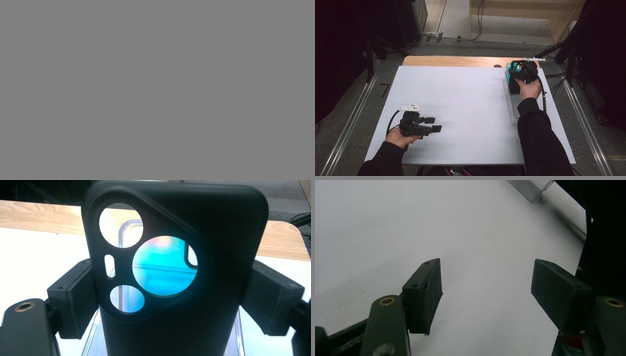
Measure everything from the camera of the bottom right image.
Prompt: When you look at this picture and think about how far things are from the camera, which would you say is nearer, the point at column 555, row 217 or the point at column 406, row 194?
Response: The point at column 406, row 194.

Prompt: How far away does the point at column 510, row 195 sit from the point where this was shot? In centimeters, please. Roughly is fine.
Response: 32cm.

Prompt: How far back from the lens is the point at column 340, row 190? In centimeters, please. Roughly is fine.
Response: 17cm.

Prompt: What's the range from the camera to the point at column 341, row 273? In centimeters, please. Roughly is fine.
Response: 13cm.

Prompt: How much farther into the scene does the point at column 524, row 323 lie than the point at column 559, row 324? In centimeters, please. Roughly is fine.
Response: 11cm.

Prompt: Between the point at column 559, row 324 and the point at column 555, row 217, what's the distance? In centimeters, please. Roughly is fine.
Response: 36cm.

